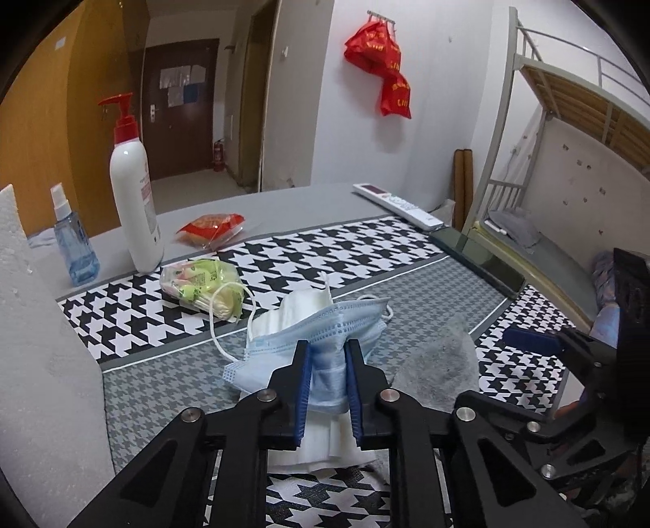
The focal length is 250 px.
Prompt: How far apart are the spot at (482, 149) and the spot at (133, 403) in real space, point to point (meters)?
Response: The distance from the spot at (482, 149) to the spot at (133, 403) is 2.59 m.

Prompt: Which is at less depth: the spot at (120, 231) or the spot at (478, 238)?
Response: In the comparison between the spot at (120, 231) and the spot at (478, 238), the closer to the camera is the spot at (120, 231).

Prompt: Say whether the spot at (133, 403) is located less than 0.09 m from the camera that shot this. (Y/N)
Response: N

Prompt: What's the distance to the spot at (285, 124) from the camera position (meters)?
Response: The camera sees the spot at (285, 124) at a depth of 1.37 m.

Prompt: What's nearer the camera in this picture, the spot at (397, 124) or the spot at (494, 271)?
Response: Comparing the spot at (397, 124) with the spot at (494, 271), the nearer to the camera is the spot at (494, 271).

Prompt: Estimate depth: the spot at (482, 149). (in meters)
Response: The picture puts the spot at (482, 149) at a depth of 1.73 m.

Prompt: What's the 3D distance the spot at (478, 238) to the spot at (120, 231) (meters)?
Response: The actual distance between the spot at (478, 238) and the spot at (120, 231) is close to 1.50 m.

